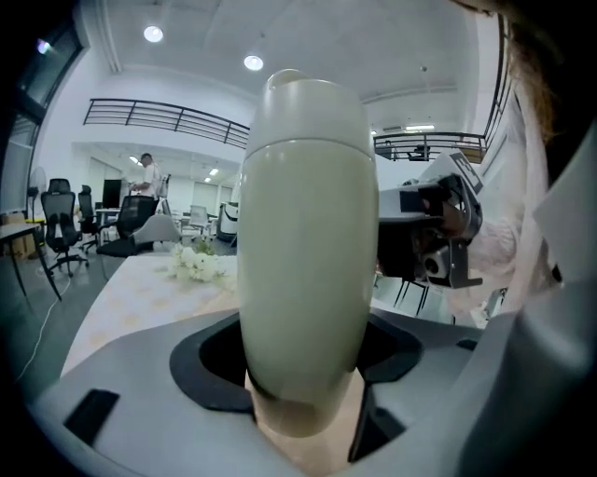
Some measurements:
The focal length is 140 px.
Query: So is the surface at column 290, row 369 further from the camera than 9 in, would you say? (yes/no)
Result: no
